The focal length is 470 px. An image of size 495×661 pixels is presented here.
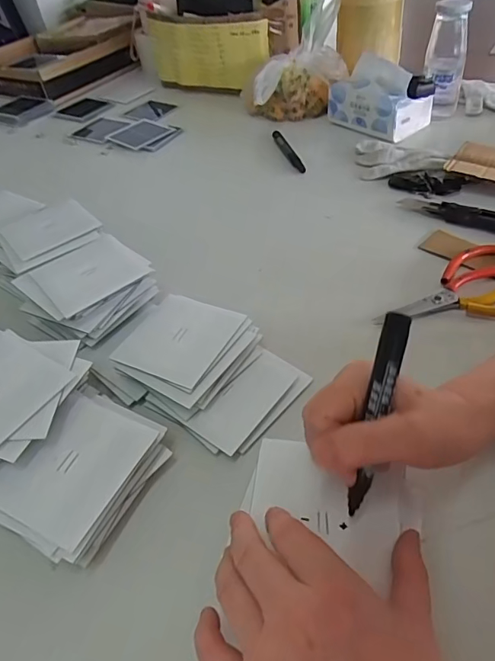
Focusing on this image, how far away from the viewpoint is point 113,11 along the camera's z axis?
3.551 feet

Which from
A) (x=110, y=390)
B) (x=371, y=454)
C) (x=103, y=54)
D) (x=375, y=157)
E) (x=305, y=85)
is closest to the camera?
(x=371, y=454)

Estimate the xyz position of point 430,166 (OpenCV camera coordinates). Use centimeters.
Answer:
(24.8, -22.2, 61.0)

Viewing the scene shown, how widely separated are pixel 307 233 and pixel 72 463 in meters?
0.368

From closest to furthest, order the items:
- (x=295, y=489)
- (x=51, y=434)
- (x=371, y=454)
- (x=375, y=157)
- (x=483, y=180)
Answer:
(x=371, y=454) → (x=295, y=489) → (x=51, y=434) → (x=483, y=180) → (x=375, y=157)

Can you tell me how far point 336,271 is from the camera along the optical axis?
0.509 m

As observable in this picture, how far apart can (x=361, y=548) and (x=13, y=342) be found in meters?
0.306

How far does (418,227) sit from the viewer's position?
54.3 cm

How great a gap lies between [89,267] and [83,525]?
0.249 metres

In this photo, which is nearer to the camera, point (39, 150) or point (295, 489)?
point (295, 489)

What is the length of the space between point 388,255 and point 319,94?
39.5 centimetres

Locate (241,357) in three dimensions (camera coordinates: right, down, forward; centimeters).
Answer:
(-0.5, 2.2, 40.5)

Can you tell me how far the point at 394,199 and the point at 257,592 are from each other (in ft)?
1.613

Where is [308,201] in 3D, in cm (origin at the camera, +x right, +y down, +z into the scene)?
(8.0, -16.9, 60.0)

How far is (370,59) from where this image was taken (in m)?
0.683

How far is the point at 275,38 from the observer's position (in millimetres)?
816

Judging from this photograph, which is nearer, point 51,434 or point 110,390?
point 51,434

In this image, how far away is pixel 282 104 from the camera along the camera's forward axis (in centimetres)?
76.3

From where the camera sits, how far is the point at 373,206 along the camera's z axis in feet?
1.919

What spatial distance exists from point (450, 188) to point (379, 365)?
432 millimetres

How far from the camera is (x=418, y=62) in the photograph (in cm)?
99.6

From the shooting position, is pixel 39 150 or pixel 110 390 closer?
pixel 110 390

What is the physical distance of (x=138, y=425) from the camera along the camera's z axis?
0.356m
